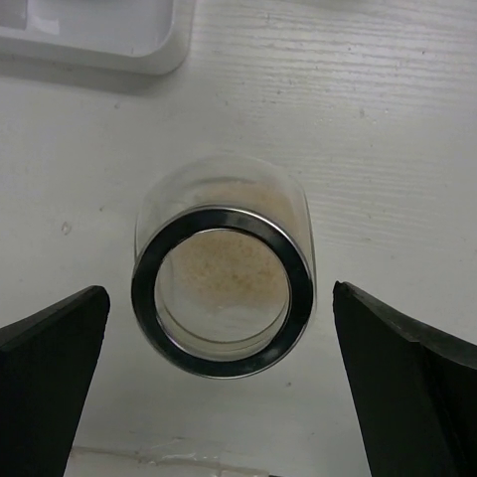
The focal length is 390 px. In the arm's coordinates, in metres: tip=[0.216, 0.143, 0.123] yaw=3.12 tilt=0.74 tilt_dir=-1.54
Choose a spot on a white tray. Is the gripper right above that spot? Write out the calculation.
White tray: pixel (133, 35)
Spot straight below the gripper: (232, 254)
Gap right in the picture ≈ -0.056 m
Gap up in the picture ≈ 0.128 m
Picture right, in the arm's axes = (cos(yaw), sin(yaw)) = (cos(3.12), sin(3.12)) = (-1.000, 0.022)
Picture up, in the arm's axes = (-sin(yaw), cos(yaw)) = (-0.022, -1.000)
Move = gap right × picture right + gap up × picture up = -0.056 × (-1.000, 0.022) + 0.128 × (-0.022, -1.000) = (0.053, -0.129) m
Target = tip + move = (0.216, 0.143) + (0.053, -0.129) = (0.269, 0.014) m
Length of the move = √(0.053² + (-0.129)²) = 0.139 m
Lined up (within 0.02 m)? 0.139 ≥ 0.02, so no
